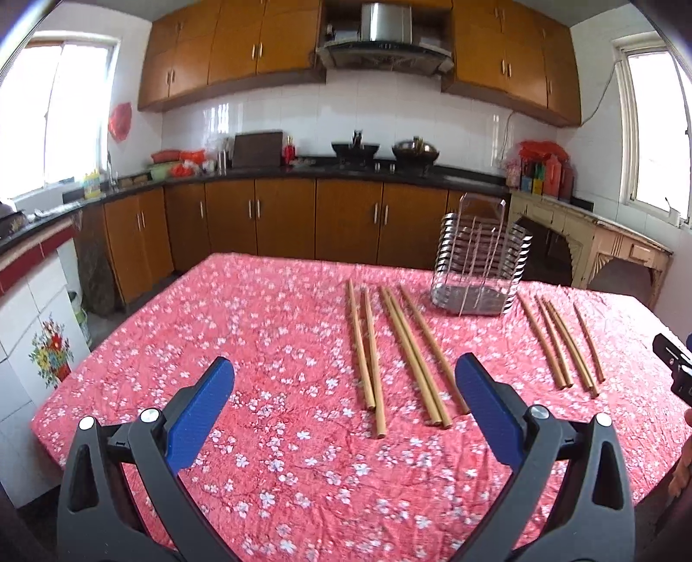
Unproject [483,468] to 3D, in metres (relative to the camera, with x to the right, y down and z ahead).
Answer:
(0.109, 0.148, 0.149)

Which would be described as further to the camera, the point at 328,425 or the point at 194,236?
the point at 194,236

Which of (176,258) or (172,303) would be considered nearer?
(172,303)

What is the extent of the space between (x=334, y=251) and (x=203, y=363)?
1356 mm

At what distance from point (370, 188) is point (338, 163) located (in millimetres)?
564

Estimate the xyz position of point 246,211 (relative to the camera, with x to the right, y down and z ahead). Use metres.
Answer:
(-0.602, -0.421, 1.508)

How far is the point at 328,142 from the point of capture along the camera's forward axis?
1.79m

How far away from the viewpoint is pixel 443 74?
1.40 meters

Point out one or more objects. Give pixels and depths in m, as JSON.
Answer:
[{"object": "red floral tablecloth", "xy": [268, 311], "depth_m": 0.346}]

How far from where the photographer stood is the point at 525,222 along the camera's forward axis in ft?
3.98

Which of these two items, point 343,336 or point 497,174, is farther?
point 497,174

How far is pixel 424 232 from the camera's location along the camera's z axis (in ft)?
4.82

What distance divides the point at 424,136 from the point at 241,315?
191.0cm

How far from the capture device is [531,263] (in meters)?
1.11

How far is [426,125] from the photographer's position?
5.473 ft

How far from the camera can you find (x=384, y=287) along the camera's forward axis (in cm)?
43.0

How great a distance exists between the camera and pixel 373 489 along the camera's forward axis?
0.471ft

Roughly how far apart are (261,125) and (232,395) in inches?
83.65
